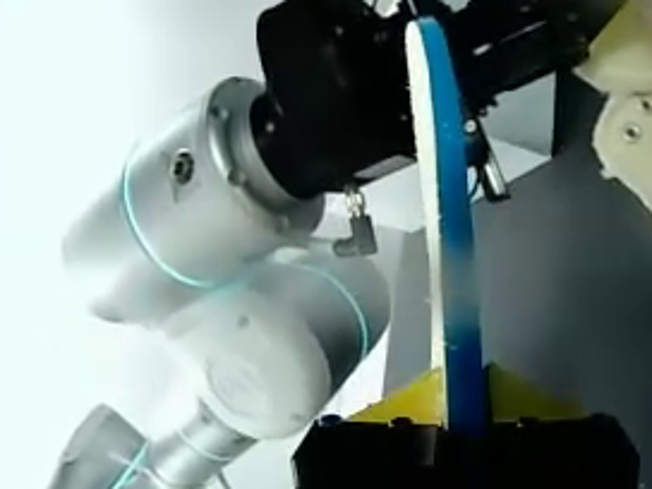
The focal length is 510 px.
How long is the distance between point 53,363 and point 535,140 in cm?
159.8

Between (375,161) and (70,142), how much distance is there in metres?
1.681

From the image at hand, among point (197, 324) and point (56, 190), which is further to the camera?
point (56, 190)

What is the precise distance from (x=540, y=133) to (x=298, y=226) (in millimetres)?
289

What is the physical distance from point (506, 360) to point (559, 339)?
0.080 meters

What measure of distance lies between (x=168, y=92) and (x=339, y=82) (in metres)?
1.641

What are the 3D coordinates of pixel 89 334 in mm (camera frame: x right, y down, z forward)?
(-783, 297, 1506)

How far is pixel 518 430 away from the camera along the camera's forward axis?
79 millimetres

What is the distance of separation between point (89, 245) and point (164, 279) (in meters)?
0.061

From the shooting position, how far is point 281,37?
17.9cm

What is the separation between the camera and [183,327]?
0.296 meters

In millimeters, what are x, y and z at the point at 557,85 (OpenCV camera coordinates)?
(223, -157, 442)

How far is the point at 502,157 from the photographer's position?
454 mm

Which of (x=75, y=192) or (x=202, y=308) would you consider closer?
(x=202, y=308)

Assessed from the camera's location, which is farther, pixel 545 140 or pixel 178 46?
pixel 178 46

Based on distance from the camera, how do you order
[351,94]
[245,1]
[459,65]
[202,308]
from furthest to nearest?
[245,1] > [202,308] > [459,65] > [351,94]

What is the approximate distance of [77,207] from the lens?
155.4 cm

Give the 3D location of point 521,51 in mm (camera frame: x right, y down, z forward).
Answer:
(83, -85, 198)

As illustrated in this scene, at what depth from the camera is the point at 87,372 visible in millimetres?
1487

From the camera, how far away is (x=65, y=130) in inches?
62.03

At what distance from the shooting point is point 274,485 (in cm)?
152.8

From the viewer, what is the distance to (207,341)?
292mm

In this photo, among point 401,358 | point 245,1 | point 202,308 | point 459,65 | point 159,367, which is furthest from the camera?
point 245,1
